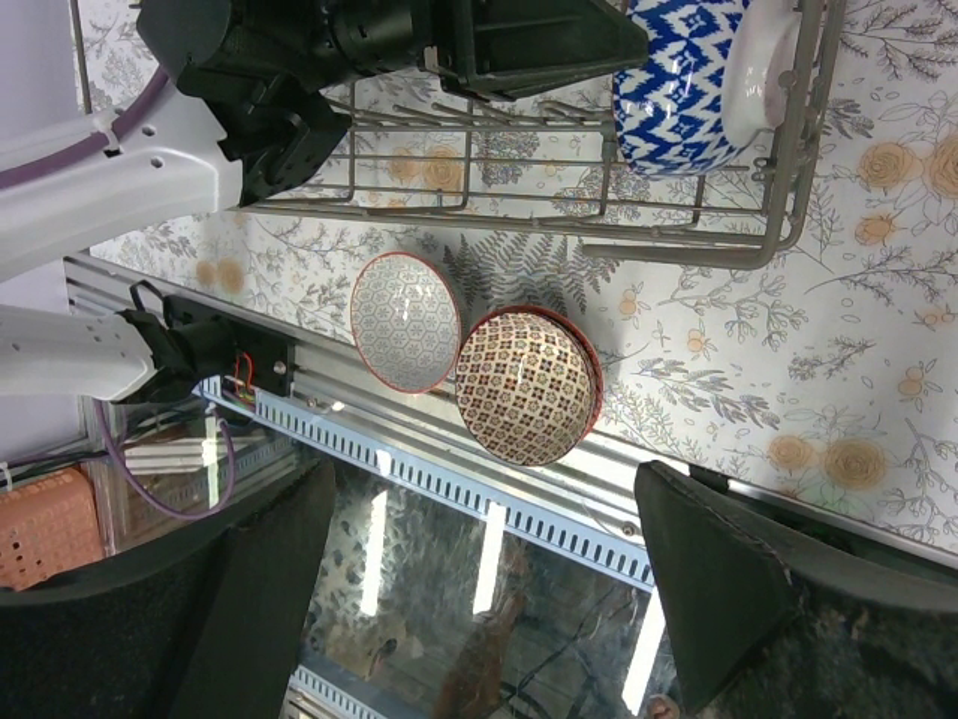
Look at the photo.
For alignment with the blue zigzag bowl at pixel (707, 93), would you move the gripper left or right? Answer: right
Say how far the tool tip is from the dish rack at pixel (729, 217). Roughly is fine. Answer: 34 centimeters
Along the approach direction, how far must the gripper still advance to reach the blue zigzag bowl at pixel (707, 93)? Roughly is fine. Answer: 18 centimeters
